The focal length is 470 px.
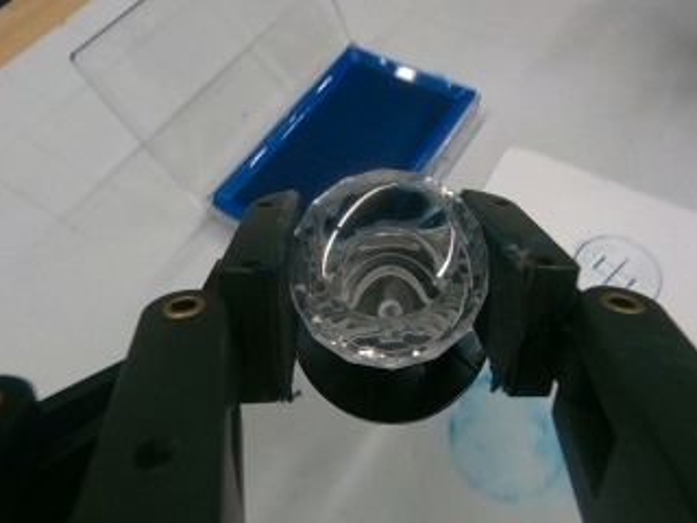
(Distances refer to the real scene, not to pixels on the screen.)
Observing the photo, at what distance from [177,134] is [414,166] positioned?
14.7cm

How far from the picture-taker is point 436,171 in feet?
0.84

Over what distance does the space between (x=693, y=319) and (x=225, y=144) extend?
25.4 centimetres

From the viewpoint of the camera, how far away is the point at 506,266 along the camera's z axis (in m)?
0.09

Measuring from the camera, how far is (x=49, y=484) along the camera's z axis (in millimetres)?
63

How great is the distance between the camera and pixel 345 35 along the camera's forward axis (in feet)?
1.04

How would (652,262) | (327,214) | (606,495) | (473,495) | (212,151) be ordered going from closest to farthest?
(606,495) < (327,214) < (473,495) < (652,262) < (212,151)

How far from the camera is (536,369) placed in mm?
86

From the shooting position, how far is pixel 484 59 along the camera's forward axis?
0.965 ft

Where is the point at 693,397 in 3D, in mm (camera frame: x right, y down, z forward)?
(43, 17, 58)

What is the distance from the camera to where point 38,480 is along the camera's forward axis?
6.1 centimetres

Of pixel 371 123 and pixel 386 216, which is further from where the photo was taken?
pixel 371 123

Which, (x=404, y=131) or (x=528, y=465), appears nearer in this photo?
(x=528, y=465)

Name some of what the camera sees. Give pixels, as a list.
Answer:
- clear faceted stamp (388, 271)

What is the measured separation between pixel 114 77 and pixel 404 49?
0.633 feet

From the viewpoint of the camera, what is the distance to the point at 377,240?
0.10 m

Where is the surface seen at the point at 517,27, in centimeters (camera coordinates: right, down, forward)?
(11.1, -15.3, 30.6)

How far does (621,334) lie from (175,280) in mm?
210
